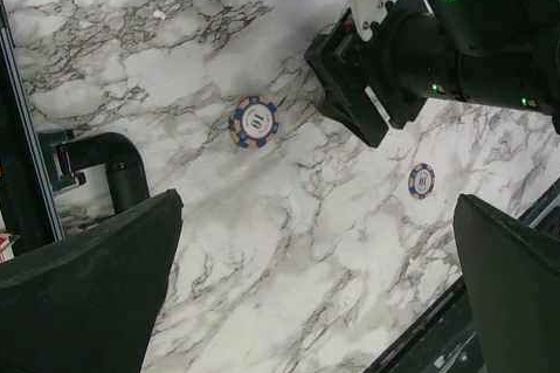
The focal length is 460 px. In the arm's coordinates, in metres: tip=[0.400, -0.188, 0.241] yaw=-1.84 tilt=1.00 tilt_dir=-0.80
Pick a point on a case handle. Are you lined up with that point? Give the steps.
Case handle: pixel (112, 166)
Spot straight below the gripper: (141, 162)
Gap right in the image ≈ -0.018 m
Gap up in the image ≈ -0.001 m
Image right, in the arm's axes = (cos(yaw), sin(yaw)) = (cos(-1.84), sin(-1.84)) = (-0.266, -0.964)
Image up, in the arm's axes = (-sin(yaw), cos(yaw)) = (0.964, -0.266)
Move = gap right × image right + gap up × image up = -0.018 × (-0.266, -0.964) + (-0.001) × (0.964, -0.266) = (0.004, 0.018) m
New position = tip + move = (0.400, -0.188) + (0.004, 0.018) = (0.404, -0.170) m
Distance to move = √(0.004² + 0.018²) = 0.018 m
Lined up (within 0.02 m)? 0.018 < 0.02, so yes
